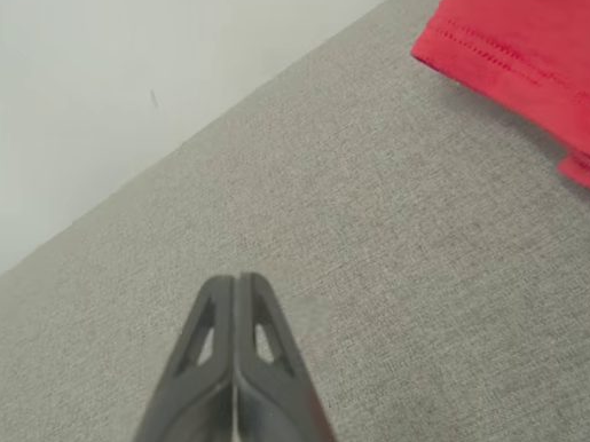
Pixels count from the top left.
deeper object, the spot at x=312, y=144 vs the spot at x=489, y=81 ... spot at x=312, y=144
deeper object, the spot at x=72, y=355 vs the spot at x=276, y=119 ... spot at x=276, y=119
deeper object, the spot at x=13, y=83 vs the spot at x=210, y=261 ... spot at x=13, y=83
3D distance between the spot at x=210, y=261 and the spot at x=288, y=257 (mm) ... 54
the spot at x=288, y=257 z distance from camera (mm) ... 262
